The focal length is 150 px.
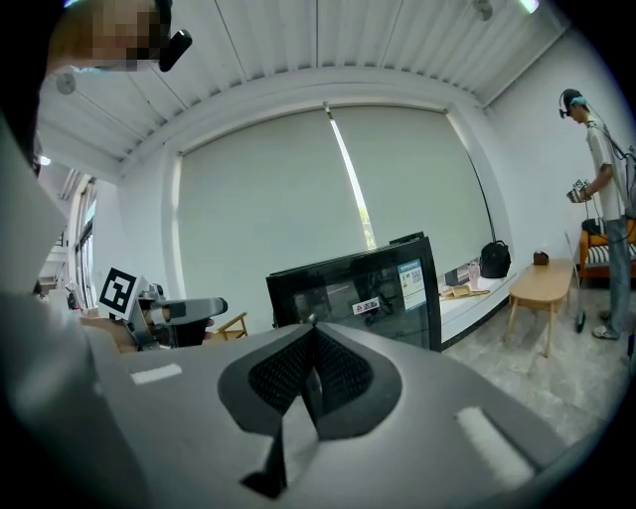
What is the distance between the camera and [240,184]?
1.252 metres

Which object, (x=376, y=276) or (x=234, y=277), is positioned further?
(x=234, y=277)

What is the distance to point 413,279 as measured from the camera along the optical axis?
0.303 m

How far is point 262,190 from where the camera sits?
4.079ft

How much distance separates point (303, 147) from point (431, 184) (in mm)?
1320

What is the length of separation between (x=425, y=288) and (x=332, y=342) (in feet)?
1.106

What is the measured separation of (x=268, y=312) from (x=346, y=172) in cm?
139.4

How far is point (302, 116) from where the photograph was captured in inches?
50.37

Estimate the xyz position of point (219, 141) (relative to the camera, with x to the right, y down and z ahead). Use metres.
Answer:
(-1.078, -1.212, 1.287)

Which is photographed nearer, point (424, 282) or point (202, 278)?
point (424, 282)

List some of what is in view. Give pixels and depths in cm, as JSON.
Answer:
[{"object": "fridge", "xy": [363, 293], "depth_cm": 29.4}]

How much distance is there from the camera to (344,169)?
4.069 feet

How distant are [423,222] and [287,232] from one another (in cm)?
124.0

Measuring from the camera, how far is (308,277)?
0.942 feet

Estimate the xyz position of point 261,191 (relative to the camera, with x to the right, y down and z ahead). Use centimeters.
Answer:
(-48.0, -52.4, 124.3)

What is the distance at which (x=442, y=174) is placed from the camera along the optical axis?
1232 millimetres

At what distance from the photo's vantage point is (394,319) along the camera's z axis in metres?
0.296
